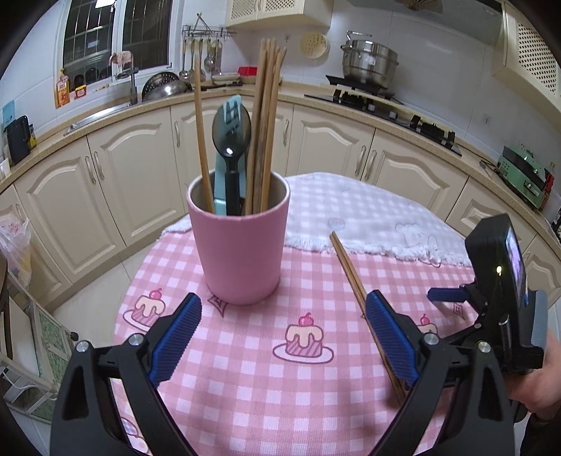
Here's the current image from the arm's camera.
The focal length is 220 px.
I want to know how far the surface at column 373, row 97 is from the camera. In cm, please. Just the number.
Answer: 73.7
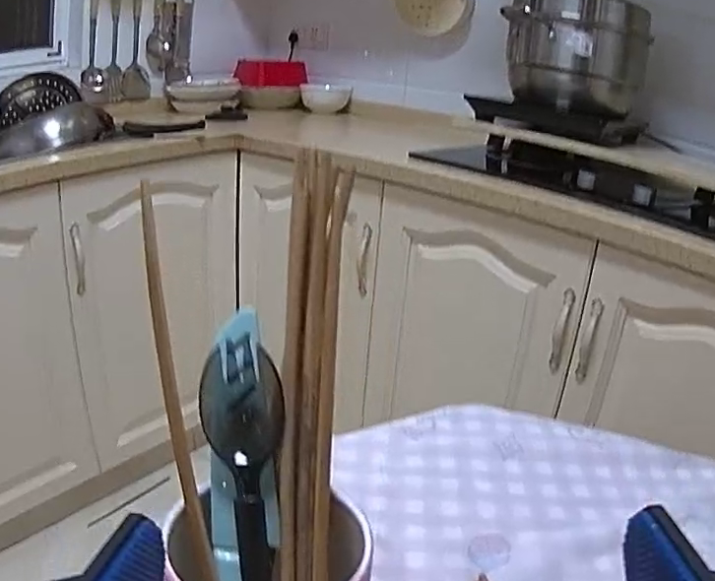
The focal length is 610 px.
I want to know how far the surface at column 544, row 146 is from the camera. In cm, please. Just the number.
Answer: 103.0
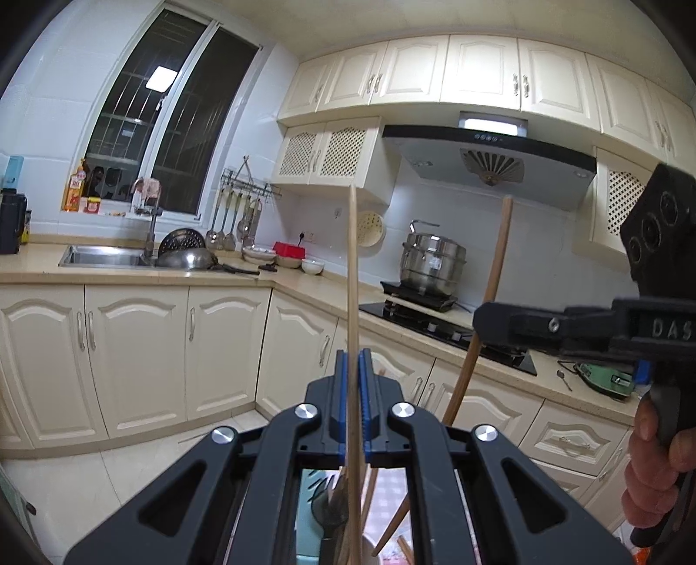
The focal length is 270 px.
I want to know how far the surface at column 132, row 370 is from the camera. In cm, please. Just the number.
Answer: 73.0
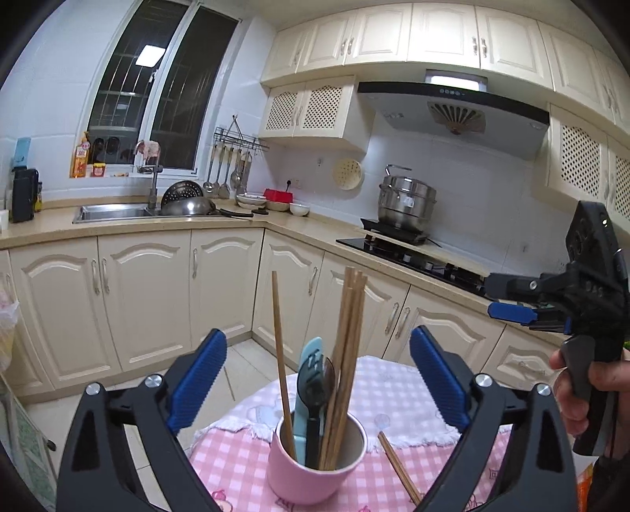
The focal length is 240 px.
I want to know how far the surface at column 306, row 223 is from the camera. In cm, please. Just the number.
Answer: 148.3
